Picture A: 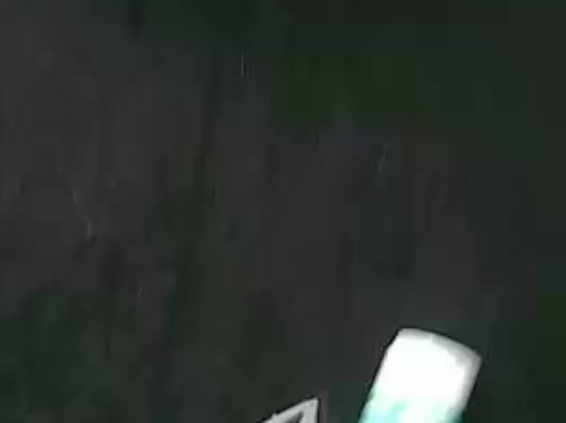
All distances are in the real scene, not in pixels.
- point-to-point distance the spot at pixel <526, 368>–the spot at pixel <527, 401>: 0.8 centimetres
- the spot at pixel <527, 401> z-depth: 19.5 centimetres
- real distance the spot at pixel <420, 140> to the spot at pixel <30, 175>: 10.2 centimetres
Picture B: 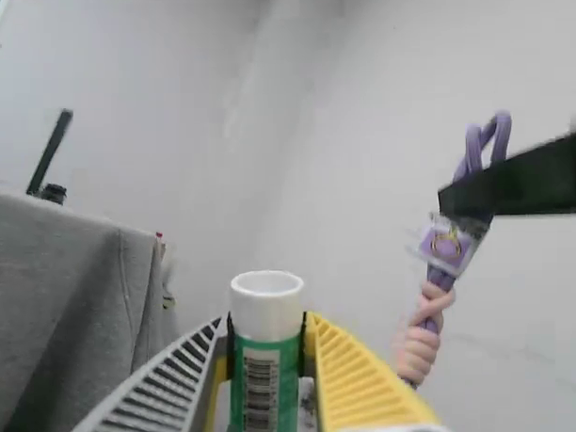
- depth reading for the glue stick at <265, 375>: 11.8 centimetres
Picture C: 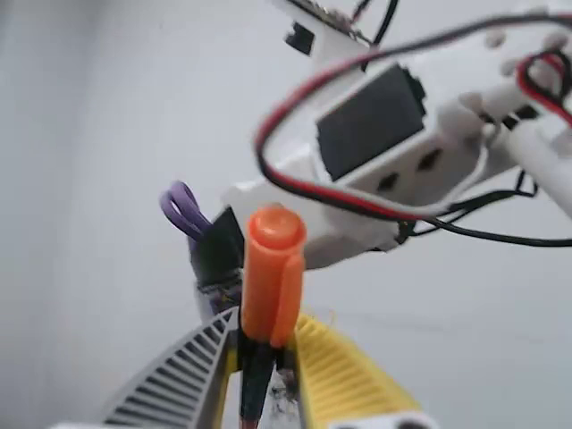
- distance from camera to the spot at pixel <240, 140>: 101.0 centimetres
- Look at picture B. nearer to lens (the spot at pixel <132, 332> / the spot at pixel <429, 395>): the spot at pixel <132, 332>
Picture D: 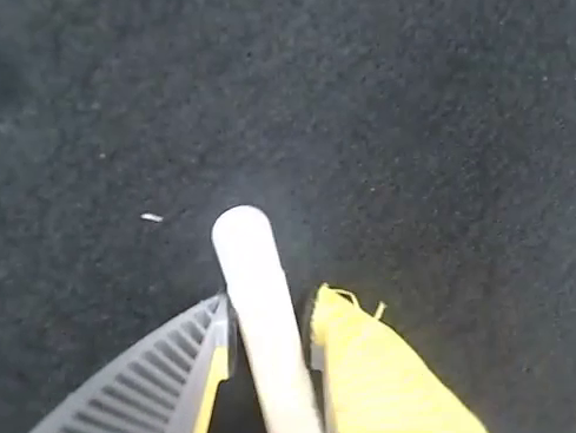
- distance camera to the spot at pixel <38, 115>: 12.9 centimetres
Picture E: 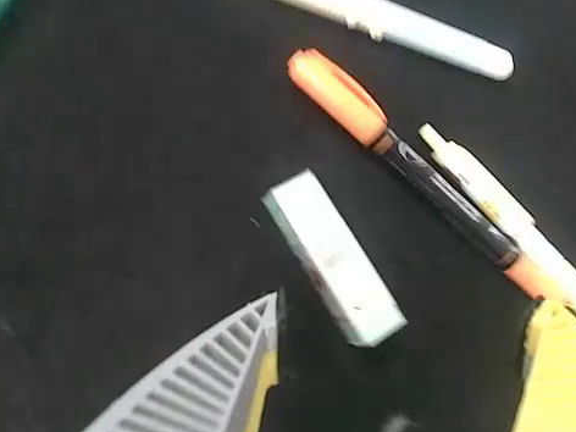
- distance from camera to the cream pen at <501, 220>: 21.9 centimetres
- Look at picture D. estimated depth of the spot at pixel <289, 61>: 14.1 centimetres
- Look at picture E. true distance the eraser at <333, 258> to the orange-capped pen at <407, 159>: 5.3 centimetres
